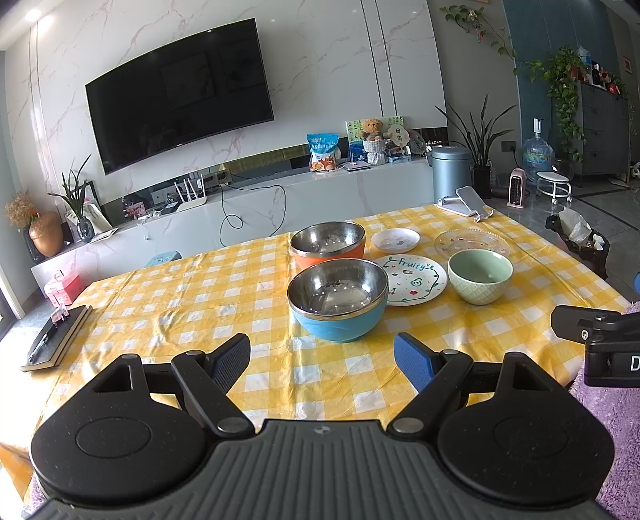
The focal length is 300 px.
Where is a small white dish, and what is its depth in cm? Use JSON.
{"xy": [395, 240], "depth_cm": 61.0}
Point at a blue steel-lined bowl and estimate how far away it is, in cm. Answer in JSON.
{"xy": [338, 299], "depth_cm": 39.3}
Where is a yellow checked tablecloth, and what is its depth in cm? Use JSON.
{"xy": [192, 295], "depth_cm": 55.6}
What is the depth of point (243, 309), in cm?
48.8
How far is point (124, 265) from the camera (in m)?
1.74
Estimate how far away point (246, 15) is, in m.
1.35
